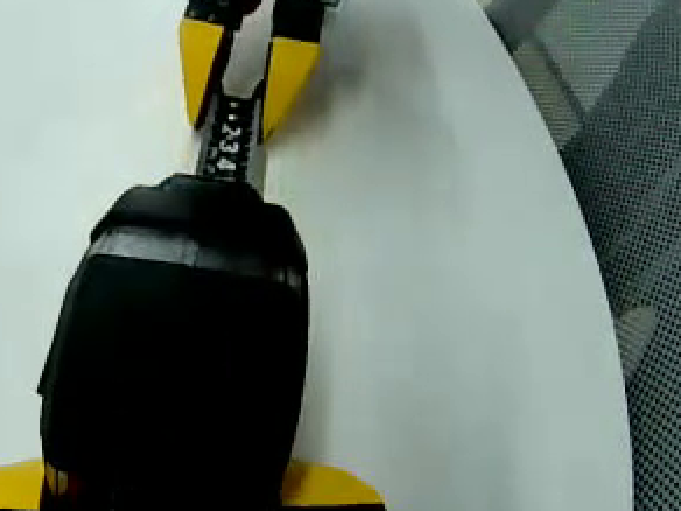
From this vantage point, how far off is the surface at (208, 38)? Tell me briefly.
About 20.3cm.
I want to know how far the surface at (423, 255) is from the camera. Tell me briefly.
Approximately 20.7cm.
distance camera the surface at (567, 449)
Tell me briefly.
17.4cm.
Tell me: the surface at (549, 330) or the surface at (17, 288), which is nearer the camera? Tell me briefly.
Should be the surface at (17, 288).
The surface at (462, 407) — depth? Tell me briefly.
Its depth is about 17.2cm.
